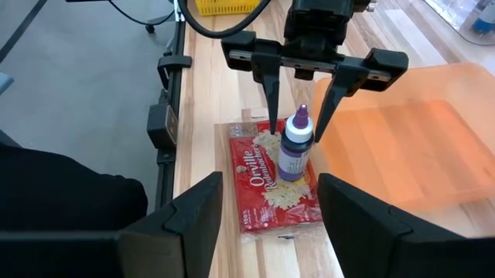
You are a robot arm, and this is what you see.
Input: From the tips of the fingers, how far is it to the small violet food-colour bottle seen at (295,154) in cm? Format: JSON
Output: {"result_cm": 15.5}
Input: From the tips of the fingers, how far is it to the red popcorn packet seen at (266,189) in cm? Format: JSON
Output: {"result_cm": 20.4}
